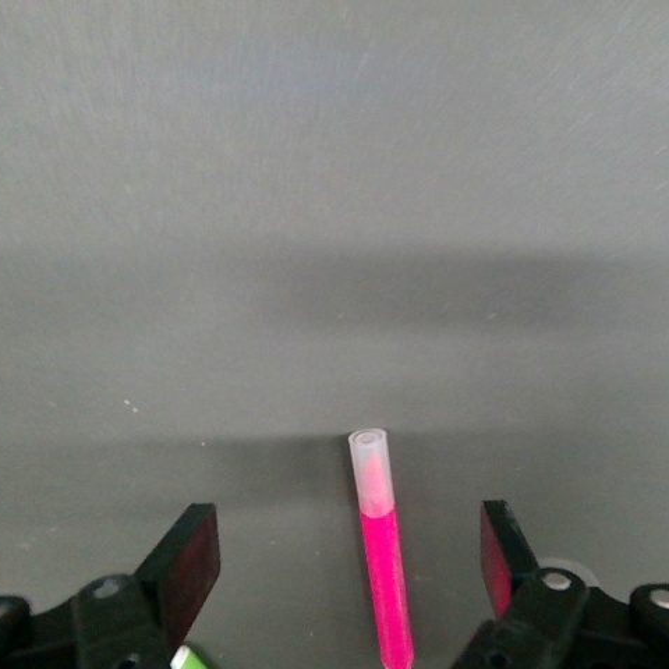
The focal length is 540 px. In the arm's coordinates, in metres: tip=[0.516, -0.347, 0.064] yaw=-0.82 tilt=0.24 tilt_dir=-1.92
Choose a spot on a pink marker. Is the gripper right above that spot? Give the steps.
Pink marker: pixel (383, 558)
Spot straight below the gripper: (342, 440)
Error right in the image: about 0.015 m
Error up in the image: about -0.055 m
Image right, in the arm's axes = (cos(yaw), sin(yaw)) = (cos(-0.82), sin(-0.82)) = (0.682, -0.731)
Image up, in the arm's axes = (-sin(yaw), cos(yaw)) = (0.731, 0.682)
Move = error right * image right + error up * image up = 0.015 * (0.682, -0.731) + (-0.055) * (0.731, 0.682) = (-0.030, -0.048) m
Target = tip + move = (0.516, -0.347) + (-0.030, -0.048) = (0.486, -0.395) m
Length of the move = sqrt((-0.030)^2 + (-0.048)^2) = 0.057 m
Lined up (within 0.02 m)? 0.057 >= 0.02, so no
